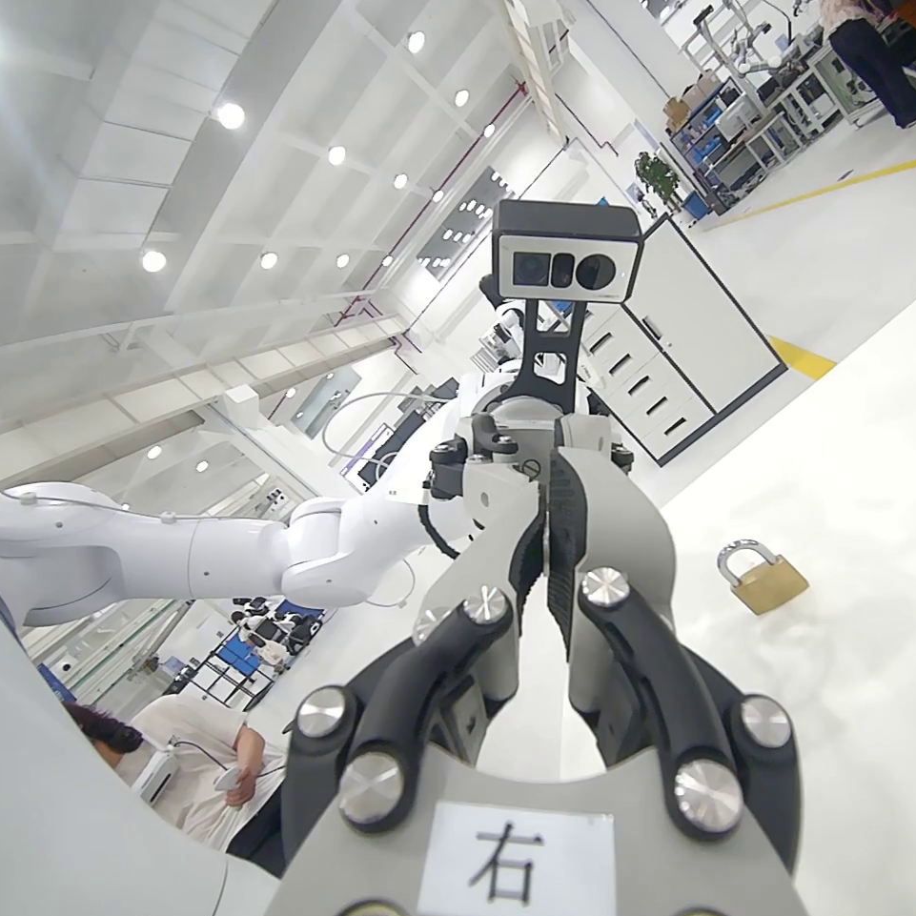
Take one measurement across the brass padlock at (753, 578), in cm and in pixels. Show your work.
Actual size ≈ 4.2 cm
Edges: (737, 596), (777, 555)
Size in pixels = √((777 - 737)² + (596 - 555)²) = 57 px
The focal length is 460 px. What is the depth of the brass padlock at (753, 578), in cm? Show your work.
Depth = focal length × actual size / size in pixels = 460 × 4.2 / 57 = 33.9 cm
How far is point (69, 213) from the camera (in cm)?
270.1
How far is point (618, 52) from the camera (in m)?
4.589
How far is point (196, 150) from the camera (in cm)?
316.1
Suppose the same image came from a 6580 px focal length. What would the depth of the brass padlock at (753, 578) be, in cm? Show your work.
Depth = focal length × actual size / size in pixels = 6580 × 4.2 / 57 = 484.8 cm
